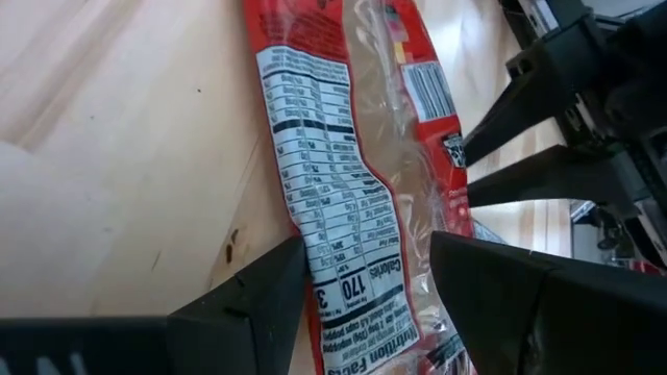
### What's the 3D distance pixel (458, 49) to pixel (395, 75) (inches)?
4.4 in.

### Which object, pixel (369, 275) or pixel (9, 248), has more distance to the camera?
Pixel (369, 275).

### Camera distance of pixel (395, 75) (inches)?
5.4 in.

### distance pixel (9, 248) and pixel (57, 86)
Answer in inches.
1.4 in.

